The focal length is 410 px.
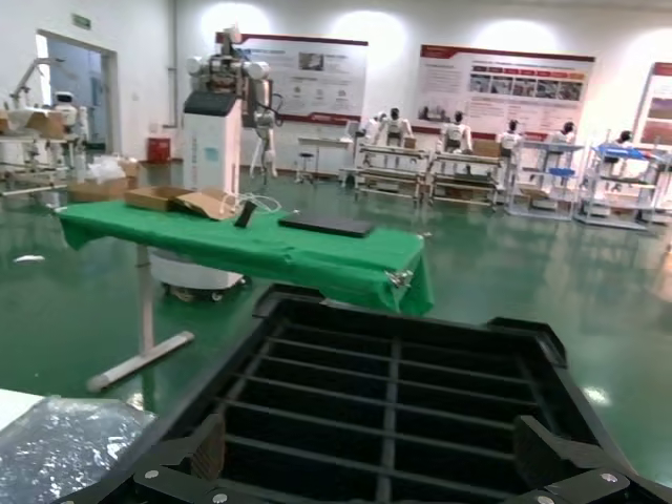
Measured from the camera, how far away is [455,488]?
27.7 cm

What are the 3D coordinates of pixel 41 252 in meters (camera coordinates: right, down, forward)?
(-2.240, -0.015, 3.071)

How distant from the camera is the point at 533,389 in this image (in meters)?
0.40

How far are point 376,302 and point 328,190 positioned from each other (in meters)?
7.03

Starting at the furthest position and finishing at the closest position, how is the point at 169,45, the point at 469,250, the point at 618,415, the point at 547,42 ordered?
the point at 169,45 > the point at 547,42 > the point at 469,250 > the point at 618,415

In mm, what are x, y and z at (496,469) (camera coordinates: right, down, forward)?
(123, 168, 317)

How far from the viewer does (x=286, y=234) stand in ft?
4.58

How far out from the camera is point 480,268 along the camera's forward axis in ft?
13.19

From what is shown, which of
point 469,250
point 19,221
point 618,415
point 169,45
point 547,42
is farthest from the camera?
point 169,45

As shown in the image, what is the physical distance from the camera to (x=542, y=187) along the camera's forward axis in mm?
7716

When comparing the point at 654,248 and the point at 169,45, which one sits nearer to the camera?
the point at 654,248

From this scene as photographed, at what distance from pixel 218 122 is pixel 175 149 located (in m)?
8.09

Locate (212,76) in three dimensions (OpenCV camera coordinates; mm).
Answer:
(-795, -1129, 2587)

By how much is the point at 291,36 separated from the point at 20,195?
6.15m

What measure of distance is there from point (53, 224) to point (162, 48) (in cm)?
659.0

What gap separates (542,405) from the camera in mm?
373

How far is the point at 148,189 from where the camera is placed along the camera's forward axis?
5.624ft

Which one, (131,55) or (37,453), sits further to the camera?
(131,55)

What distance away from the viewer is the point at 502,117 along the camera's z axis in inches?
326.35

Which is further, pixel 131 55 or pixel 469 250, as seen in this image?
pixel 131 55

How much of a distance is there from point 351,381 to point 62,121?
5.50m

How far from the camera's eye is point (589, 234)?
625.6 cm

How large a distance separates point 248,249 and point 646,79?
945.6 cm
